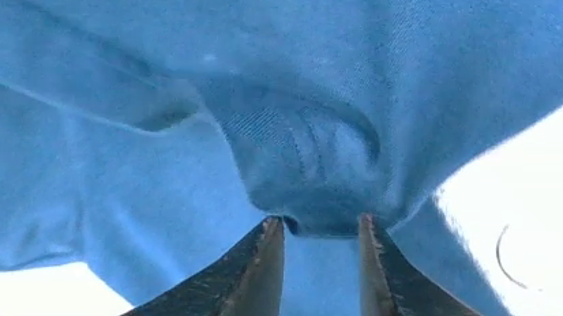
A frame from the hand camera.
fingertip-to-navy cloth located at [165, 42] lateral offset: Left: 0.05 metres
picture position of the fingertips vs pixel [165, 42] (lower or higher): Lower
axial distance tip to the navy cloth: 0.05 metres
